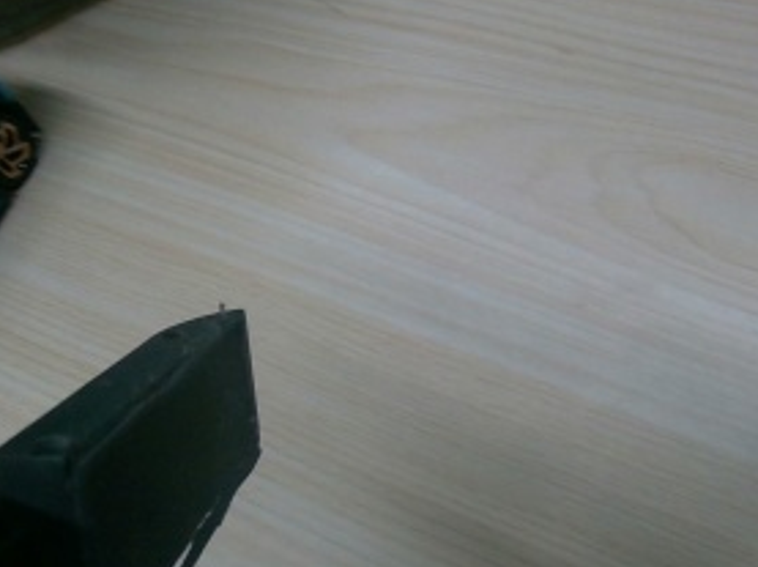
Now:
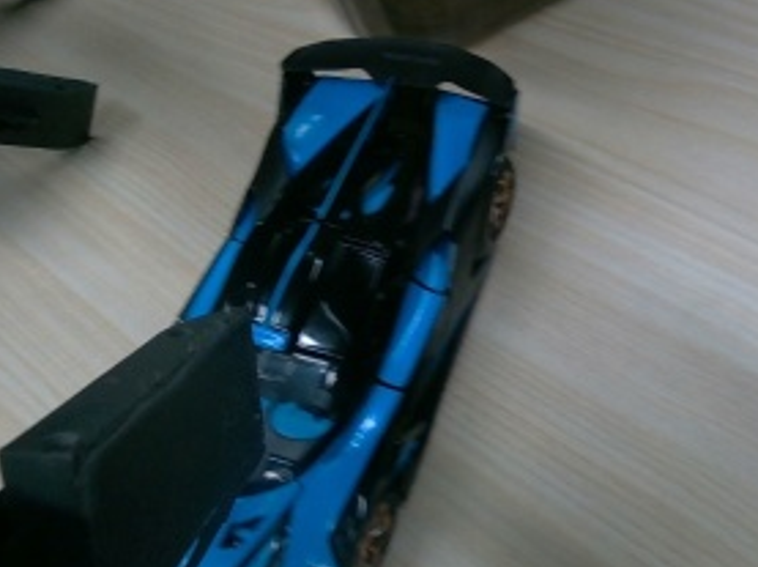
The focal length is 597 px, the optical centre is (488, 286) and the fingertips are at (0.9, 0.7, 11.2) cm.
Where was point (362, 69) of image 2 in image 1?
out of view
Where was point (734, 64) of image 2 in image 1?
[258, 22]
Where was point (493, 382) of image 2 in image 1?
out of view
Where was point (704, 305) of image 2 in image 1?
[194, 214]
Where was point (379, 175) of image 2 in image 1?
out of view
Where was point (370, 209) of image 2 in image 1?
out of view
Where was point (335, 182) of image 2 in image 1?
out of view
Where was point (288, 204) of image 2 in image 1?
out of view
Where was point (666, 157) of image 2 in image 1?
[184, 102]
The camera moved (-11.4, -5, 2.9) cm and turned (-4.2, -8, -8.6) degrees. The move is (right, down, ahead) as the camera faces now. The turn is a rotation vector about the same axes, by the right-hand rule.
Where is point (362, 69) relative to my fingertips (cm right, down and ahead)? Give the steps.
Same point in image 1: out of view, so can't triangulate
Estimated depth ≈ 16.1 cm
Right of the camera = (x - centre x) * depth / focal length = (362 - 488) * 16.1 / 597 = -3.4 cm
Down from the camera = (y - centre y) * depth / focal length = (69 - 286) * 16.1 / 597 = -5.9 cm
Offset = (right, down, depth) - fingertips = (-3.4, -5.9, 16.1) - (0.9, 0.7, 11.2) = (-4.3, -6.6, 4.9) cm
Between the fingers? no
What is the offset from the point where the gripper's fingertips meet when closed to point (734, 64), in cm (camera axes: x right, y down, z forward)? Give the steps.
Same point in image 1: (258, 22)
Lens distortion: small
Without the rotation = (258, 22) rotated by (4.2, 8, 8.6) degrees = (387, -46)
Disparity in x = 387 - 734 = -347 px
Pixels from centre = 387 - 488 = -101 px
Depth = (focal length * move right - pixels from centre * move ahead) / disparity = (597 * (-11.4) - (-101) * 2.9) / (-347) = (-6805.8 - (-292.9)) / (-347) = -6512.9 / (-347) = 18.8 cm
Right of the camera = (x - centre x) * depth / focal length = (734 - 488) * 18.8 / 597 = 7.7 cm
Down from the camera = (y - centre y) * depth / focal length = (64 - 286) * 18.8 / 597 = -7.0 cm
Offset = (right, down, depth) - fingertips = (7.7, -7.0, 18.8) - (0.9, 0.7, 11.2) = (6.8, -7.7, 7.6) cm
Between the fingers? no
